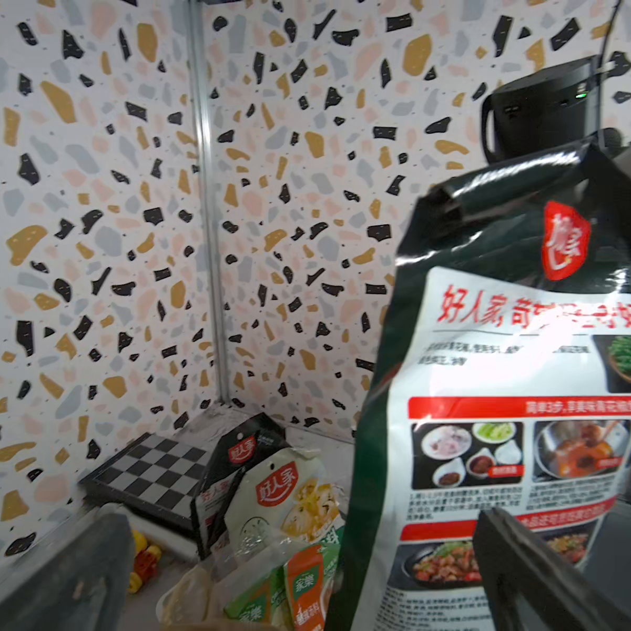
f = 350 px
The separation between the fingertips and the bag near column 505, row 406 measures 0.085 m.
